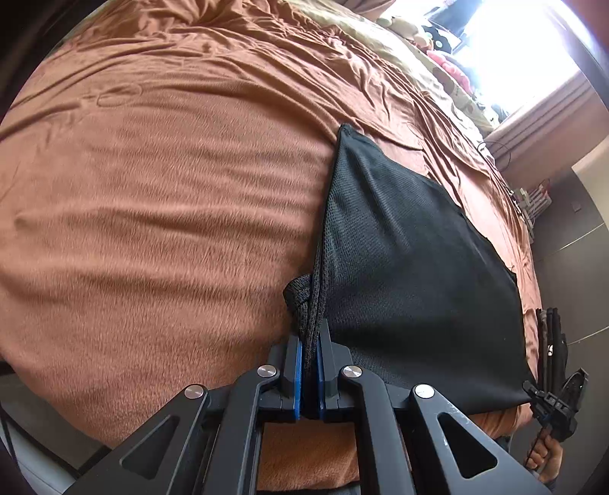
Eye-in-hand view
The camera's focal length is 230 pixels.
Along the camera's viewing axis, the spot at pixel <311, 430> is 10.9cm out.
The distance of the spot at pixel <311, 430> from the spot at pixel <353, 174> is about 20.9cm.
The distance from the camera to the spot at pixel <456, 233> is 26.1cm.
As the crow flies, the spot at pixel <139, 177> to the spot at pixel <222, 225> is 7.1cm.
